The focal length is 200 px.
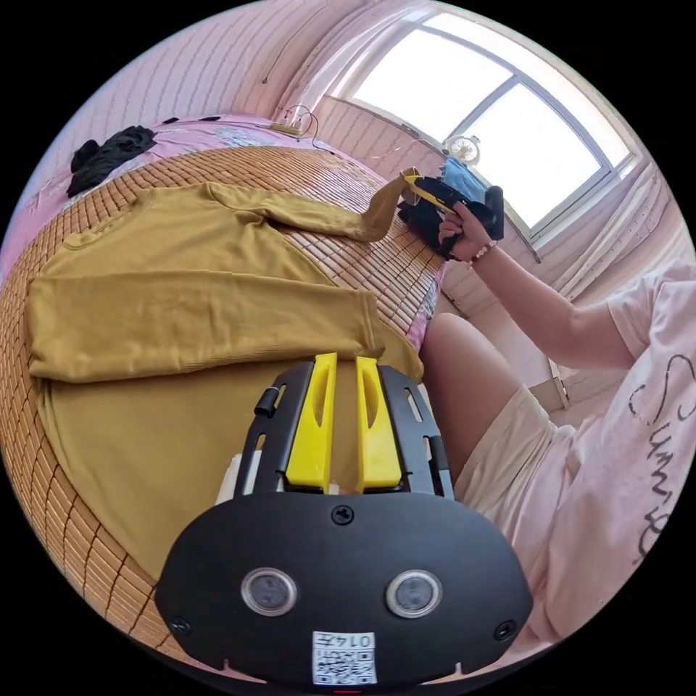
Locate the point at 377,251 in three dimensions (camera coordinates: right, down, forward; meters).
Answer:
(0.065, -0.254, 0.464)

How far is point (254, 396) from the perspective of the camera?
0.20 m

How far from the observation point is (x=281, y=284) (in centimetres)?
26.9

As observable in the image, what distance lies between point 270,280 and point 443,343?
1.191 feet

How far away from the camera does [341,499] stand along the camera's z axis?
5.0 centimetres

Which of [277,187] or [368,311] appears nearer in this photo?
[368,311]

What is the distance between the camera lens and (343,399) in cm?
25.0

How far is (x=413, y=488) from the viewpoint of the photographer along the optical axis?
5.7cm

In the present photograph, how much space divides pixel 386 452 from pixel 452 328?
43.2 centimetres

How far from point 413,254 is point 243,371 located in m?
0.59

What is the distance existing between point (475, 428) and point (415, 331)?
0.22 m

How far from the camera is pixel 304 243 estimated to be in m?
0.35

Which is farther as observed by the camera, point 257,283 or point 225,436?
point 257,283

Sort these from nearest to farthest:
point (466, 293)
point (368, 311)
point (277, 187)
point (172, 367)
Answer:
point (172, 367) → point (368, 311) → point (277, 187) → point (466, 293)

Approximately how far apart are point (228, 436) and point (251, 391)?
0.05 m

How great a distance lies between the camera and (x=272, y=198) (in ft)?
1.19

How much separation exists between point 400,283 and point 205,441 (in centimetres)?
46.2

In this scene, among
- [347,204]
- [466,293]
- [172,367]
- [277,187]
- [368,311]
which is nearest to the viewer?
[172,367]

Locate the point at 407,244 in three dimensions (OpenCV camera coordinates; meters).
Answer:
(0.183, -0.356, 0.589)

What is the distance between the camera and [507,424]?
0.27m

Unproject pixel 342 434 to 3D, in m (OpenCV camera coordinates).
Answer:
(-0.010, 0.094, 0.232)

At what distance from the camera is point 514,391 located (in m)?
0.30

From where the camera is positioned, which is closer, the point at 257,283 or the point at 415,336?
the point at 257,283
